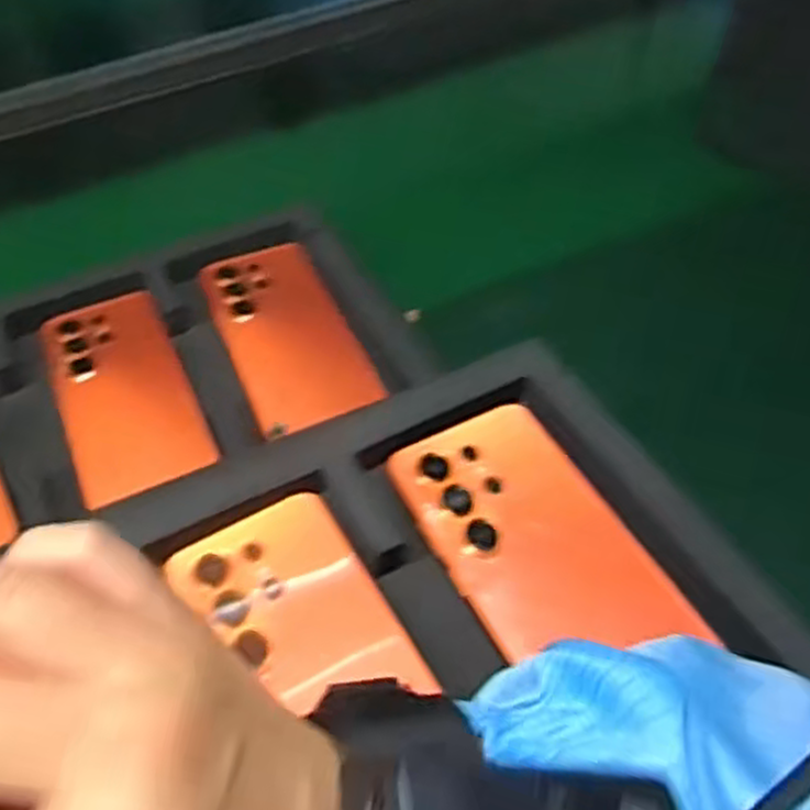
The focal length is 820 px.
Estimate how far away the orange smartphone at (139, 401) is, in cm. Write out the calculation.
Edge pixels: (85, 306), (154, 487)
Real size across the line of sight ≈ 12.3 cm
Apparent size = √((154 - 85)² + (487 - 306)²) = 194 px
Depth = focal length × real size / apparent size = 820 × 12.3 / 194 = 52.0 cm
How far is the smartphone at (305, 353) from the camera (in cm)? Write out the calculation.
Edge pixels: (253, 251), (328, 421)
Real size across the line of sight ≈ 12.5 cm
Apparent size = √((328 - 253)² + (421 - 251)²) = 186 px
Depth = focal length × real size / apparent size = 820 × 12.5 / 186 = 55.1 cm
